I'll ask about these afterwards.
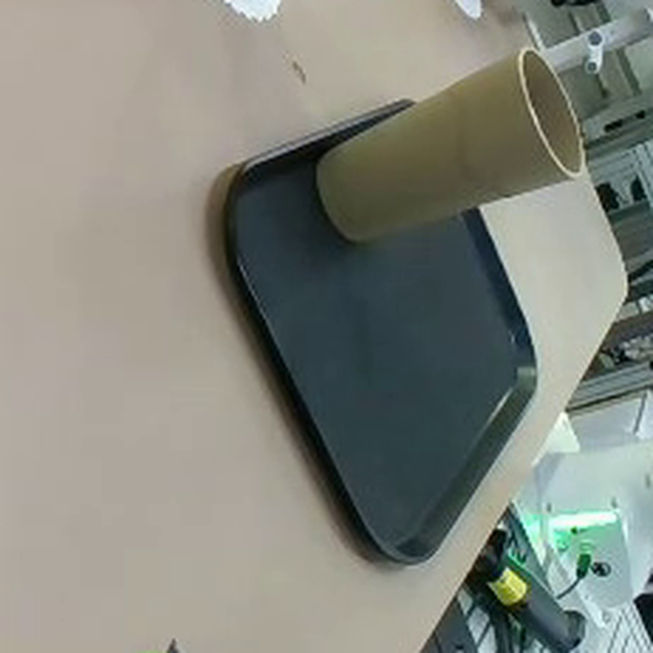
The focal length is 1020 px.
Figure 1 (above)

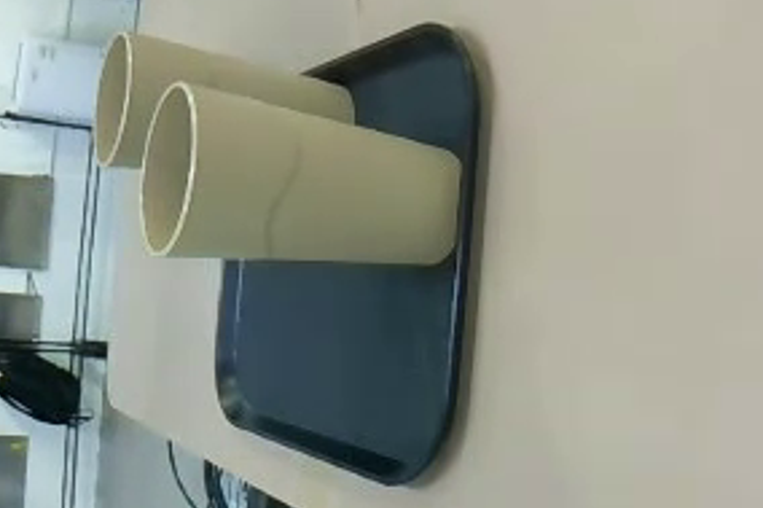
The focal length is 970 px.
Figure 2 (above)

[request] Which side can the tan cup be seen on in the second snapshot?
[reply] Left
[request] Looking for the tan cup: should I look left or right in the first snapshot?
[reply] Right
